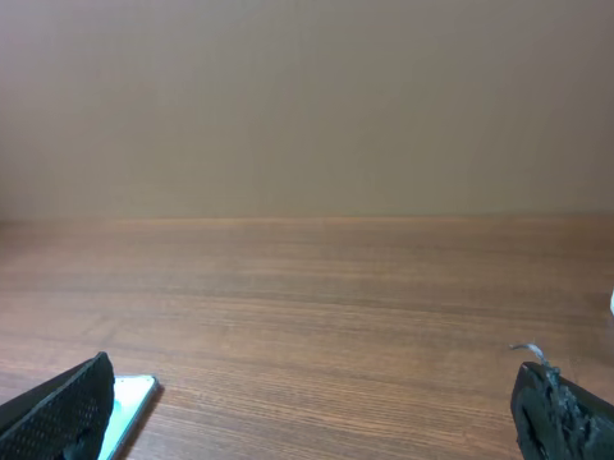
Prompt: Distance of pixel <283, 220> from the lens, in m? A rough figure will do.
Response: 0.67 meters

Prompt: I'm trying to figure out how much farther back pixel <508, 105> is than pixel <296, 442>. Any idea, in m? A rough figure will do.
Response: 0.22 meters

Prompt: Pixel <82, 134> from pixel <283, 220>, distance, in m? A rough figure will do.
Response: 0.40 meters

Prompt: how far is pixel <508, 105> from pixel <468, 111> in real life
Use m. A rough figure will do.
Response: 0.05 meters

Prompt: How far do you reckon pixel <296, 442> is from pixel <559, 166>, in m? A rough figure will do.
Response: 0.47 meters

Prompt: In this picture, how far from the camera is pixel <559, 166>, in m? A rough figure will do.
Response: 0.53 meters

